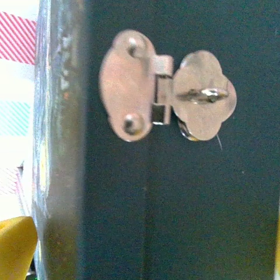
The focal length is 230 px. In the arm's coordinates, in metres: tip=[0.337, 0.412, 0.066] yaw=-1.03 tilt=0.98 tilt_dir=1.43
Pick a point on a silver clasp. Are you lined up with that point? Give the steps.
Silver clasp: pixel (167, 96)
Where the gripper would land, going straight down: (150, 227)
Offset right in the image: about 0.031 m
Offset up in the image: about 0.043 m
Image right, in the arm's axes = (cos(yaw), sin(yaw)) = (cos(-1.03), sin(-1.03)) = (0.515, -0.857)
Image up, in the arm's axes = (-sin(yaw), cos(yaw)) = (0.857, 0.515)
Move = offset right * image right + offset up * image up = 0.031 * (0.515, -0.857) + 0.043 * (0.857, 0.515) = (0.053, -0.004) m
New position = tip + move = (0.337, 0.412) + (0.053, -0.004) = (0.390, 0.408) m
Length of the move = sqrt(0.053^2 + (-0.004)^2) = 0.053 m
Lined up (within 0.02 m)? 0.053 >= 0.02, so no
